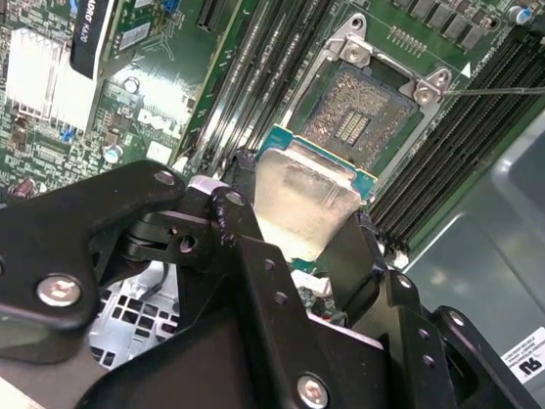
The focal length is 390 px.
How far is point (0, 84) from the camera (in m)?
0.213
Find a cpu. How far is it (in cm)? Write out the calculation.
Location: (308, 203)
Endpoints: (255, 175), (342, 223)
Apparent span = sqrt((342 - 255)**2 + (223 - 175)**2) = 99 px
Real span ~ 3.9 cm
Distance = focal length * real span / apparent span = 390 * 3.9 / 99 = 15.4 cm
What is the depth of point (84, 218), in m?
0.076
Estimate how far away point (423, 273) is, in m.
0.262
